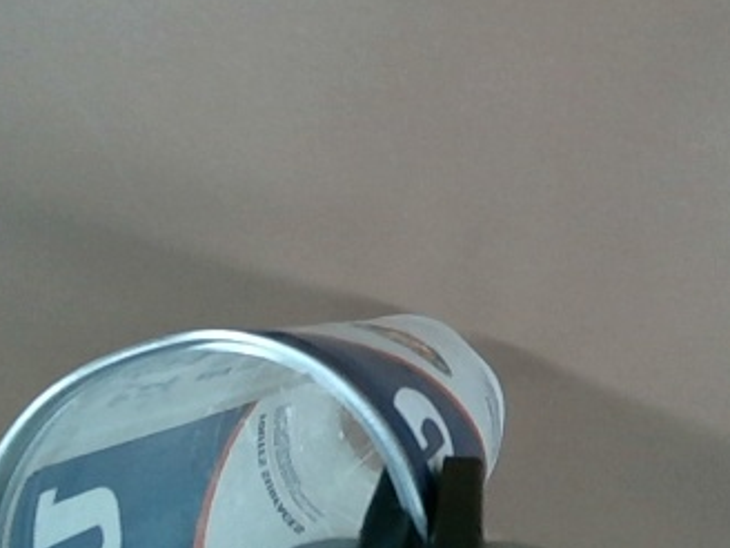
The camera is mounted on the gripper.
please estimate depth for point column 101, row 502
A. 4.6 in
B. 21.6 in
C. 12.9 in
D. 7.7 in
D
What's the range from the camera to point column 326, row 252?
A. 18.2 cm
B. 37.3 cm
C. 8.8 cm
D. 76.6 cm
B
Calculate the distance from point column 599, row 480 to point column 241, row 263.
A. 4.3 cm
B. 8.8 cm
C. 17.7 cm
C
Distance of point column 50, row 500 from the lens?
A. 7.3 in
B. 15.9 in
A
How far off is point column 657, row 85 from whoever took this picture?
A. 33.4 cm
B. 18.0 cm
A
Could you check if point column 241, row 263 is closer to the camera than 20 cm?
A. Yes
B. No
B
